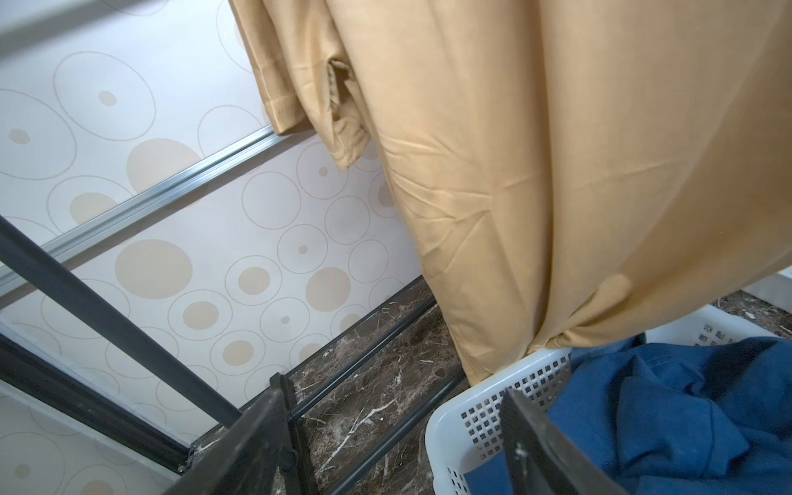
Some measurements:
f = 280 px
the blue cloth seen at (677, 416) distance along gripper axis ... 0.068 m.
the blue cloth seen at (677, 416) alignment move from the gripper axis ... Right 0.213 m and down 0.111 m.
